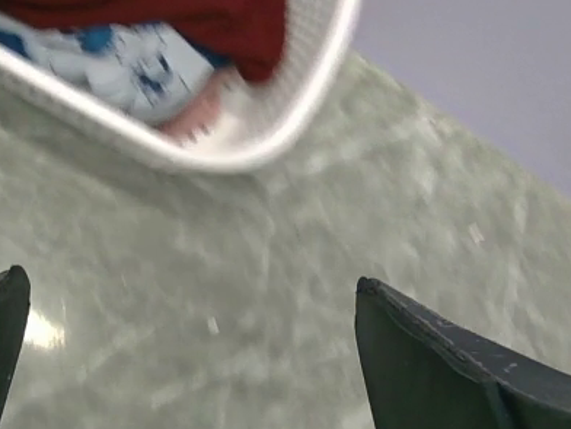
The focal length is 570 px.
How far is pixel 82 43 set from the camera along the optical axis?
321 millimetres

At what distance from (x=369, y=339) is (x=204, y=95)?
0.933 feet

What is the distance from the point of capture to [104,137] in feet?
1.198

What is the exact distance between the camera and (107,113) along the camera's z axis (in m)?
0.307

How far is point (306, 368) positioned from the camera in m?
0.416

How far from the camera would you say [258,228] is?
0.428 m

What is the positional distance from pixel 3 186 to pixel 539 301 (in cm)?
45.2

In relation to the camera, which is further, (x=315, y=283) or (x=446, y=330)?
(x=315, y=283)

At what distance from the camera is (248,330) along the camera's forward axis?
1.325ft

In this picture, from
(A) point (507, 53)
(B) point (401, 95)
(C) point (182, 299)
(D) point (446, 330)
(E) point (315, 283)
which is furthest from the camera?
(B) point (401, 95)

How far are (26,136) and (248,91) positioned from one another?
164mm

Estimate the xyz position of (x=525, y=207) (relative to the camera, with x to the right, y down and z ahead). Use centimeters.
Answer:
(21.7, -0.6, 55.1)

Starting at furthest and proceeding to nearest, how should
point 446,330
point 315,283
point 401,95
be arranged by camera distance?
point 401,95, point 315,283, point 446,330

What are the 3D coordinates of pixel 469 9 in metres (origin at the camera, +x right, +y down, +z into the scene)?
(0.137, -0.153, 0.447)

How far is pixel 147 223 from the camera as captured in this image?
39.1 centimetres

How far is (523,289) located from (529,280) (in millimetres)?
12

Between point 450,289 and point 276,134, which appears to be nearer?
point 276,134

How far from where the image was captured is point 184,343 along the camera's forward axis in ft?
1.251

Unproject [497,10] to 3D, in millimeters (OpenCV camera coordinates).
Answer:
(154, -149, 440)

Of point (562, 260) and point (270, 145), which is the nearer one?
point (270, 145)

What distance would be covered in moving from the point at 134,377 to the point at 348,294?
6.89 inches

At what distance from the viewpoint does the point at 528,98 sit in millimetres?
497

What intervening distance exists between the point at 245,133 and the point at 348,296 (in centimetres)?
14.7
